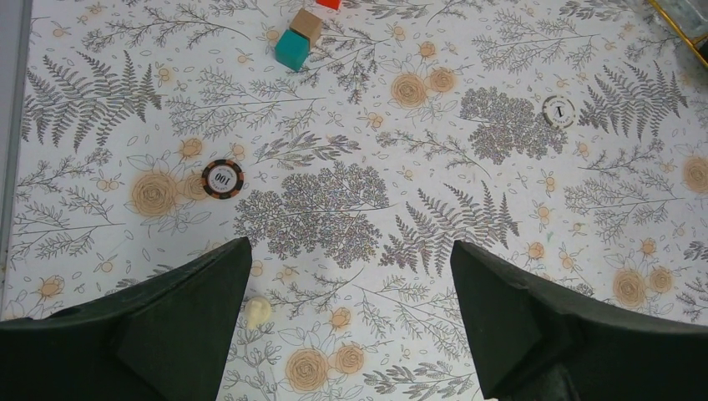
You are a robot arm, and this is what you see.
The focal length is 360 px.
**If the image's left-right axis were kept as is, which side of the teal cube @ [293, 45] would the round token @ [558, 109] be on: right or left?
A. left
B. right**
B. right

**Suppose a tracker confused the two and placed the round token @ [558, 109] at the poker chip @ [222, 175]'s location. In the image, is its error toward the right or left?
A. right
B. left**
B. left

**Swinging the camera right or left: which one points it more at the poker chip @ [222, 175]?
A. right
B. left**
B. left

